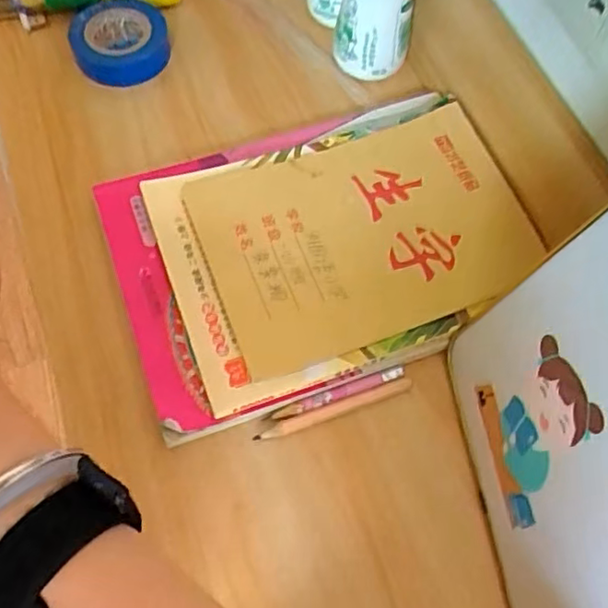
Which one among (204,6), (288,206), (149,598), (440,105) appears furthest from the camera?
(204,6)

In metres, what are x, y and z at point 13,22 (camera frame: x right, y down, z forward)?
(-0.213, -0.206, 0.457)

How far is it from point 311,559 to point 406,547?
4.9 centimetres

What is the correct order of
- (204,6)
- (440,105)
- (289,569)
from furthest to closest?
(204,6), (440,105), (289,569)

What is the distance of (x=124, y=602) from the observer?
7.55 inches

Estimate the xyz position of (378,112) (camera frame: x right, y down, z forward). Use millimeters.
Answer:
(50, -130, 425)

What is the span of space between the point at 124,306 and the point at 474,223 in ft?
0.69

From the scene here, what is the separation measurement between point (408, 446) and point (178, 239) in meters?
0.17

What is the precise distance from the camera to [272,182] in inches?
15.02

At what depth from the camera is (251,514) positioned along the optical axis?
1.026 ft

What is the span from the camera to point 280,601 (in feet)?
0.96

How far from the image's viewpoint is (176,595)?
203mm

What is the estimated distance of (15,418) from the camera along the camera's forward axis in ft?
0.73

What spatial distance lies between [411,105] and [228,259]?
175 millimetres

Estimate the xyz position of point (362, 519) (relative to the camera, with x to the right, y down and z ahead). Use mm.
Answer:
(30, 110, 320)

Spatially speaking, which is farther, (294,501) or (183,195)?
(183,195)

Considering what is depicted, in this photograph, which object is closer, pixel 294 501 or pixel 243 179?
pixel 294 501

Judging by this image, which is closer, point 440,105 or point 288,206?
point 288,206

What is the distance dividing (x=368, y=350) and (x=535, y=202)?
0.421ft

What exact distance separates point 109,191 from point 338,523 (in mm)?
238

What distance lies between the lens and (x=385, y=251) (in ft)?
1.20

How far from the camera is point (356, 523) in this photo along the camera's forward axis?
1.044ft

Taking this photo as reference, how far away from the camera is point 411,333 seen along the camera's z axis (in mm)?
344
